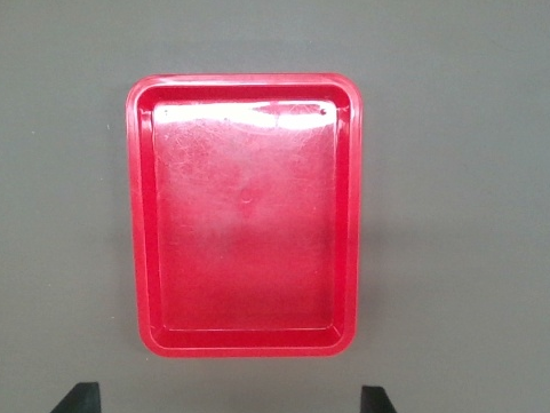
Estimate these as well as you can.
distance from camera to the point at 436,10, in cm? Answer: 52.4 cm.
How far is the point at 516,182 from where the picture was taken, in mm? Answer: 548 mm.
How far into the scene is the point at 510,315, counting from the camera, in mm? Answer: 566 mm.
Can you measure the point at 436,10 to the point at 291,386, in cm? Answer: 49.1 cm.
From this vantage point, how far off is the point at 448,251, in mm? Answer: 555 mm.
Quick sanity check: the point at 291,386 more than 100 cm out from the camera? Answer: No.
